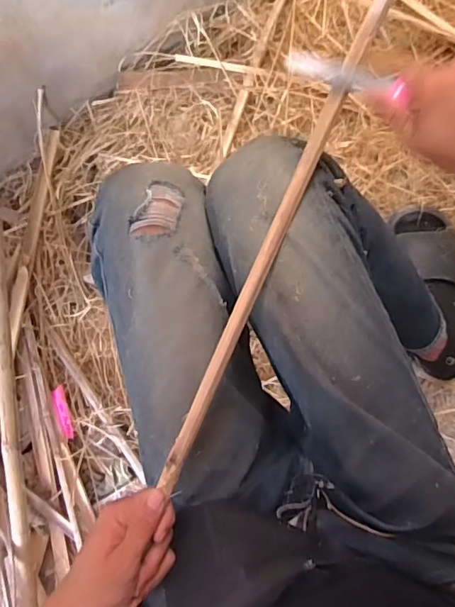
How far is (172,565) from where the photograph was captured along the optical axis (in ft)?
1.440

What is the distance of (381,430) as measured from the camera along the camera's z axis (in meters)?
0.430

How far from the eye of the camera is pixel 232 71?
88.7 cm

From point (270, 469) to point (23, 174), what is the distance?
31.66 inches

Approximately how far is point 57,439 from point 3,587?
0.876 ft

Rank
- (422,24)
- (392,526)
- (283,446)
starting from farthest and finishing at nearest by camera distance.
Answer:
(422,24)
(283,446)
(392,526)

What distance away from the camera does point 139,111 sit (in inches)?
36.08

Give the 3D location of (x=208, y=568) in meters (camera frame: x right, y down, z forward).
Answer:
(-0.017, 0.234, 0.431)

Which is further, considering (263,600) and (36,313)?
(36,313)

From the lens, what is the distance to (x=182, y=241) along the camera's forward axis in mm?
457

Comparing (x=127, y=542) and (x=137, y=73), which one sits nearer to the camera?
(x=127, y=542)

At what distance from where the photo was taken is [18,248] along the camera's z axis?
960 millimetres

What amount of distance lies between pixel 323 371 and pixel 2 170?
860 mm

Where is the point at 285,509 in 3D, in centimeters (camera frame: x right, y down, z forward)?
(5.9, 20.7, 49.0)

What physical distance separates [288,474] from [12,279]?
67.9 centimetres

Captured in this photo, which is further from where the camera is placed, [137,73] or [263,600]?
[137,73]

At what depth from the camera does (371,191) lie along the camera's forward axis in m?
0.867

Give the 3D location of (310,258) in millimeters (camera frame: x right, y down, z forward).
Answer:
(73, -40, 429)

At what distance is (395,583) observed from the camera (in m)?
0.435

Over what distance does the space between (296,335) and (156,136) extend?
614 millimetres

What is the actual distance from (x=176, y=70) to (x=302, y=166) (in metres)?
0.578

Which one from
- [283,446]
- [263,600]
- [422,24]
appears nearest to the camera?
[263,600]

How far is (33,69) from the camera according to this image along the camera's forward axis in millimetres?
813
